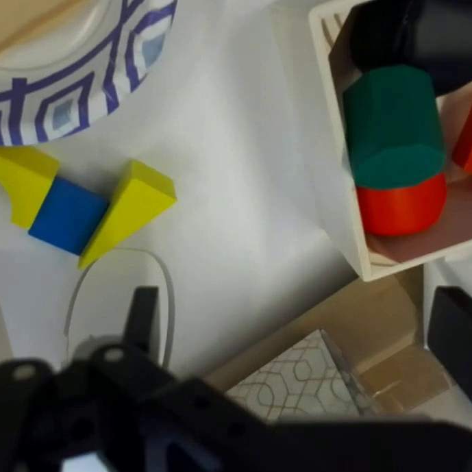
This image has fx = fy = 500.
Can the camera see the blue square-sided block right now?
Yes.
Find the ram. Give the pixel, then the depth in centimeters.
Not visible.
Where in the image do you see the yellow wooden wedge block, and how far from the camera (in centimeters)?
<133, 206>, 24.9 cm
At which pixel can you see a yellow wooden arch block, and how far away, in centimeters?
<13, 166>, 23.0 cm
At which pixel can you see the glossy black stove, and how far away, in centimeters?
Not in this picture.
